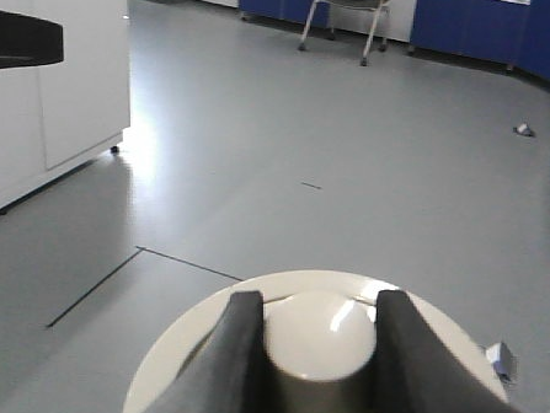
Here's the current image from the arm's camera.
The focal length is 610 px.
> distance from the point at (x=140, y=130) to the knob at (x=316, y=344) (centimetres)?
285cm
